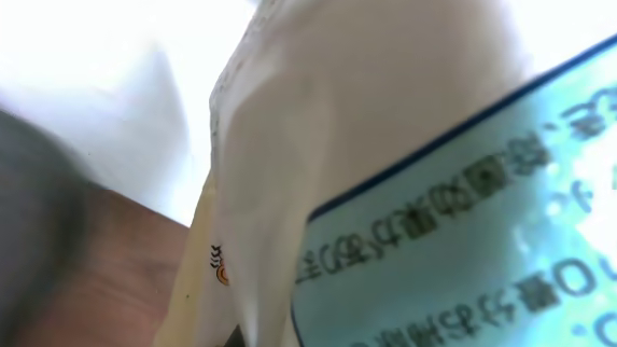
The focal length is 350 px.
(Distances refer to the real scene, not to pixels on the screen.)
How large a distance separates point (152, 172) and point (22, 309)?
218mm

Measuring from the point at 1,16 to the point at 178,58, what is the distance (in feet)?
0.61

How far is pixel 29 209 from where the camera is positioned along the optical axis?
0.44m

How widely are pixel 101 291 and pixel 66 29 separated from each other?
0.32 m

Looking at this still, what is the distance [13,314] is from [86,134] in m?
0.23

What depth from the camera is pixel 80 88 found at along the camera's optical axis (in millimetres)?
409

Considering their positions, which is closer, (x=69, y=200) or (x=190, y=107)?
(x=190, y=107)

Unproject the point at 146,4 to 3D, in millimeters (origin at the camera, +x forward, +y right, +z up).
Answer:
(349, -164, 171)

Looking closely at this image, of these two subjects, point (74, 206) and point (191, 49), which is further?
point (74, 206)

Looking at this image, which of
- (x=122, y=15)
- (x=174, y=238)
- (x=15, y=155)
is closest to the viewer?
(x=122, y=15)

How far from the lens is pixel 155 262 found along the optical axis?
0.52 metres

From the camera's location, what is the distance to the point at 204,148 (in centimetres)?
46.2

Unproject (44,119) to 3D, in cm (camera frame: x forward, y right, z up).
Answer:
(43.5, -33.9, 7.0)

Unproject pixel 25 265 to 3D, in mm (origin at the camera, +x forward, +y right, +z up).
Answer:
(408, -345, -112)

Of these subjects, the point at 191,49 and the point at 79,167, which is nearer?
the point at 191,49

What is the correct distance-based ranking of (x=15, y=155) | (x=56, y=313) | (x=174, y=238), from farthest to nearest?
(x=174, y=238) > (x=15, y=155) > (x=56, y=313)

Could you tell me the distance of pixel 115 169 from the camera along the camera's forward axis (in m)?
0.49

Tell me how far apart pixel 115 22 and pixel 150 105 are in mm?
98

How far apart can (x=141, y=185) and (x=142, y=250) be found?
98mm

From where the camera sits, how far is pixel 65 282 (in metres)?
0.43

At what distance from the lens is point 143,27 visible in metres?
0.36

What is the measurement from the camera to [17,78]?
1.319ft

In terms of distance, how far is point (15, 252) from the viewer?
40.8 centimetres
